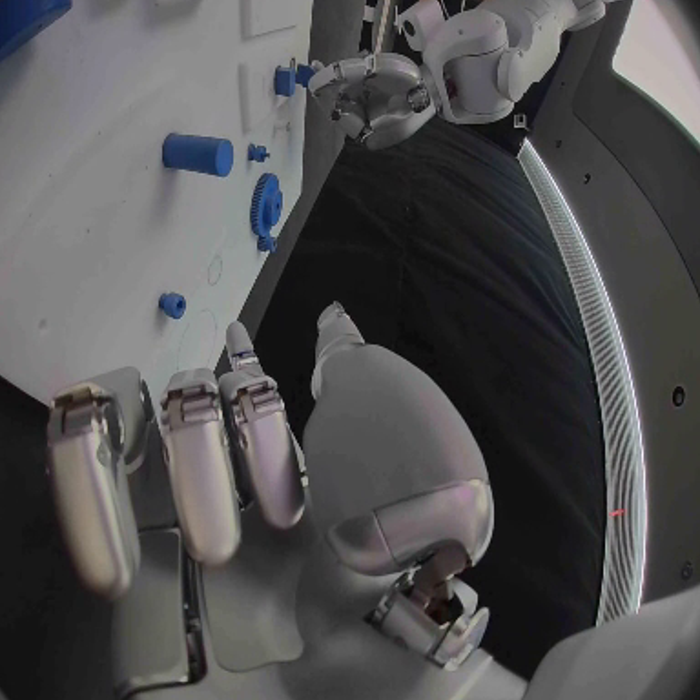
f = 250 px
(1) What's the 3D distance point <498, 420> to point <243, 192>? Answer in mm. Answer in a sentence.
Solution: The segment joining point <498, 420> and point <243, 192> has a length of 981 mm.
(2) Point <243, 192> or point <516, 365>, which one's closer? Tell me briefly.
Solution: Depth-wise, of point <516, 365> and point <243, 192>, the nearer is point <243, 192>.
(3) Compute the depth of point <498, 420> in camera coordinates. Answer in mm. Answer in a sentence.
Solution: From the viewpoint of this photo, point <498, 420> is 836 mm away.
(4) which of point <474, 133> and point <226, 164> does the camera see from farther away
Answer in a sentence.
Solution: Comparing point <226, 164> and point <474, 133>, the more distant object is point <474, 133>.
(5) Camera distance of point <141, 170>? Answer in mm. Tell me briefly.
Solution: The picture puts point <141, 170> at a depth of 78 mm.
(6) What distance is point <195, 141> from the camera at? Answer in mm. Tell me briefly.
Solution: The picture puts point <195, 141> at a depth of 88 mm.
